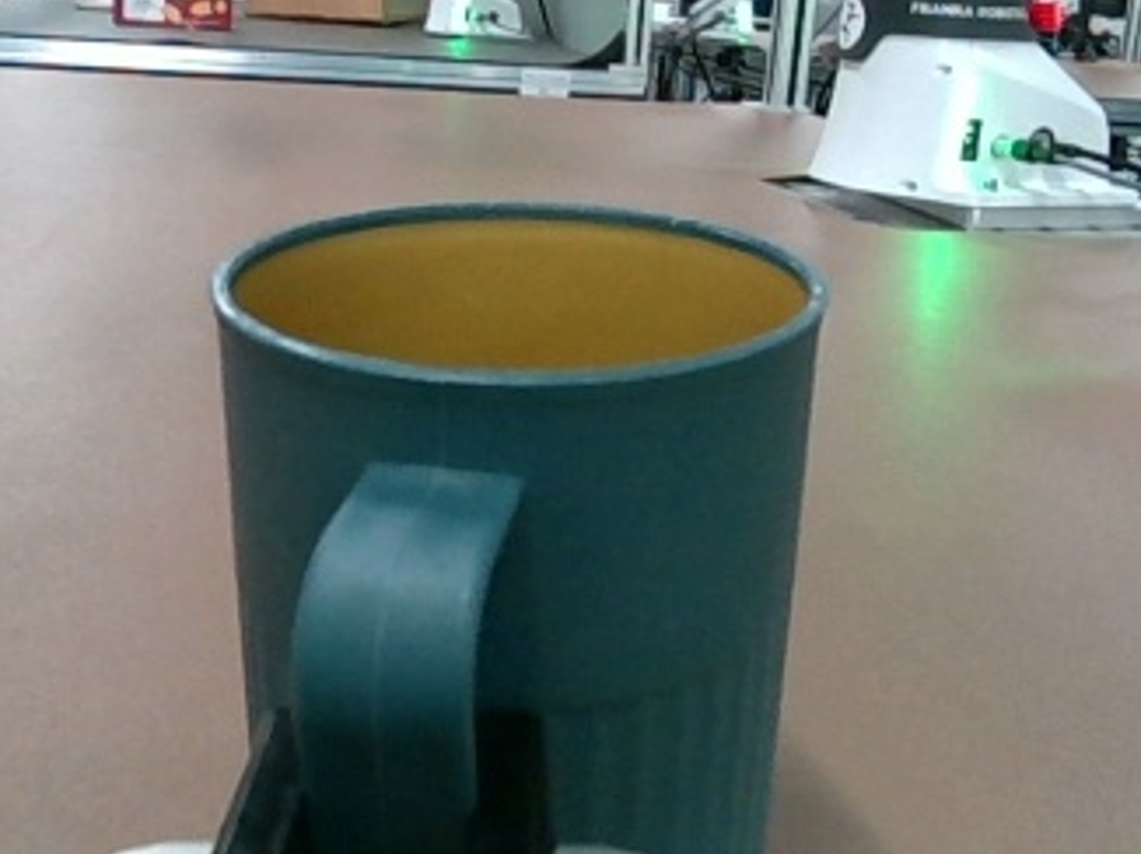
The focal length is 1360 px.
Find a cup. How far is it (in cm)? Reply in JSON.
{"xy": [516, 421], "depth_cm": 13.9}
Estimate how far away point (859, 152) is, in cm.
87.8
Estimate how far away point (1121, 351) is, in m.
0.553
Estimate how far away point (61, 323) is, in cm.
49.3
